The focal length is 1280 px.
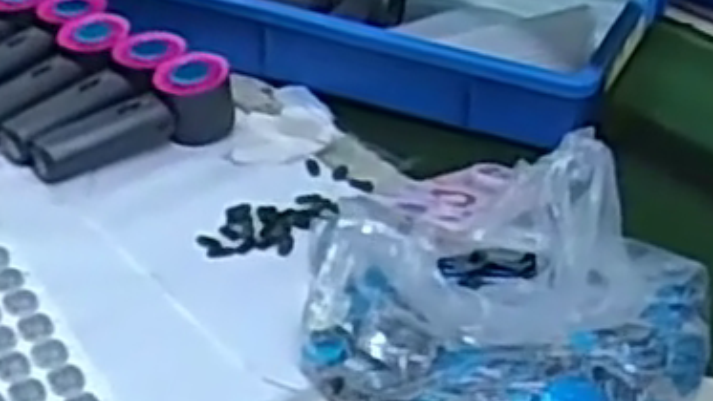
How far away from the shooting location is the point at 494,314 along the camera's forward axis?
732mm

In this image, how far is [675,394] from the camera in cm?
74.0

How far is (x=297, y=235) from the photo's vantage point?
2.983 feet

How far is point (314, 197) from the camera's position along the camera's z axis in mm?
949

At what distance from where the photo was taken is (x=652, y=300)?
2.559 ft

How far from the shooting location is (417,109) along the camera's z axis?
1.060m

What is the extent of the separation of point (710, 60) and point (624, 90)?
0.092 meters

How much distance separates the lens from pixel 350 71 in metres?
1.083

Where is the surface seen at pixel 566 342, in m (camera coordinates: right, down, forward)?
(0.124, 0.084, 0.754)

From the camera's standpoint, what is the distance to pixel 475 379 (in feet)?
2.388

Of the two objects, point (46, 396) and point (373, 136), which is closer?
point (46, 396)

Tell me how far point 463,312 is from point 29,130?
1.407ft

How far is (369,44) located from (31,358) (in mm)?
407

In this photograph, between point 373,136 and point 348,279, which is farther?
point 373,136

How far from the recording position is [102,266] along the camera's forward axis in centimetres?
88.1

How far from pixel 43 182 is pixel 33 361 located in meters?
0.215

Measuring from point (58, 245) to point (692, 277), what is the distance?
1.412ft

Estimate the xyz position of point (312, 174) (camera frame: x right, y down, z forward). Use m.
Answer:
(-0.033, -0.020, 0.977)

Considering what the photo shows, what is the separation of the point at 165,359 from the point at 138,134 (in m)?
0.251

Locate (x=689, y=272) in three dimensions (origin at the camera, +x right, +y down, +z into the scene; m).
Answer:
(0.209, 0.045, 0.798)
